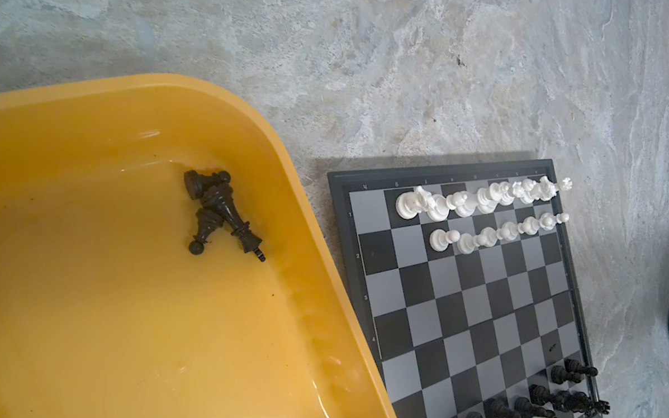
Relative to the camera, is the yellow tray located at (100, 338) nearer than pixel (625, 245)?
yes
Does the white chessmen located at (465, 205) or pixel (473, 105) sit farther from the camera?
pixel (473, 105)
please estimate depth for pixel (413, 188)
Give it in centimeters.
approximately 28.8 cm
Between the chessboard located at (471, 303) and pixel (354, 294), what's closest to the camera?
pixel (354, 294)
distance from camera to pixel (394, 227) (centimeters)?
approximately 27.3 cm
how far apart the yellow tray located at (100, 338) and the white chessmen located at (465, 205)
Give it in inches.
approximately 9.7 in
